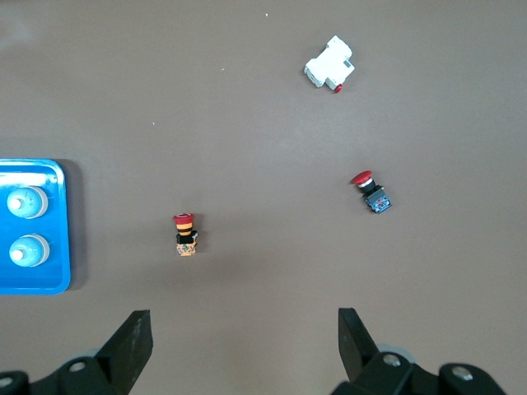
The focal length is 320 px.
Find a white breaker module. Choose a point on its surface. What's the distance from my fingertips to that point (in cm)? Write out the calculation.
Where the fingertips would meet: pixel (244, 314), depth ≈ 16.4 cm
White breaker module: pixel (328, 64), depth ≈ 55.9 cm
Forward = object depth - fingertip depth = 55.9 - 16.4 = 39.5 cm
Right of the fingertips ≈ 12.3 cm
Down from the fingertips ≈ -29.6 cm
Distance = √(forward² + right² + down²) = √(39.5² + 12.3² + (-29.6)²) = 50.9 cm
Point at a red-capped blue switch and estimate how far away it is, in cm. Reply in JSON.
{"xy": [370, 192], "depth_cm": 59.3}
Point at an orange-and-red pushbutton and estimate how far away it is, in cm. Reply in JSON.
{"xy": [185, 234], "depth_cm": 60.0}
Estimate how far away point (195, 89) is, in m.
0.602
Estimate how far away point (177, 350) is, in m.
0.656
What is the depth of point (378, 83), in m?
0.594
